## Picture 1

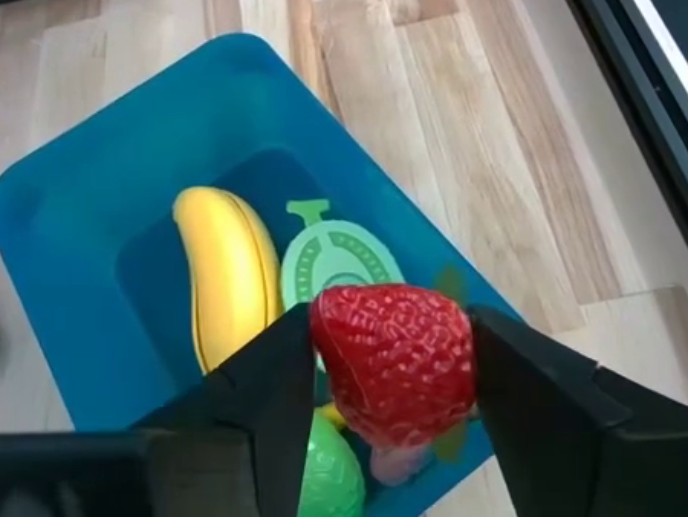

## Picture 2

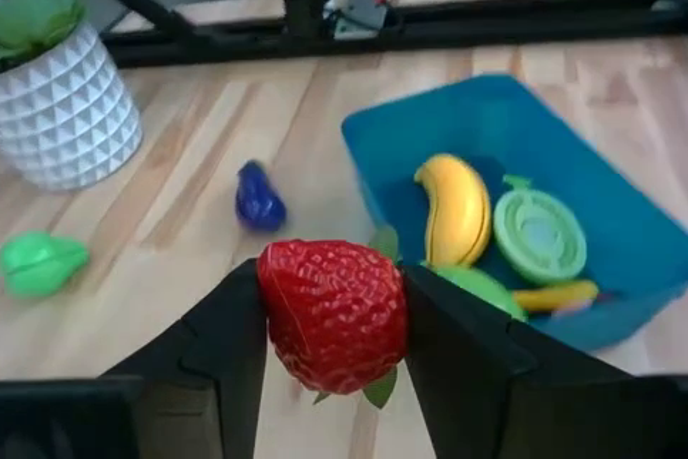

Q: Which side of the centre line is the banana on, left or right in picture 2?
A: right
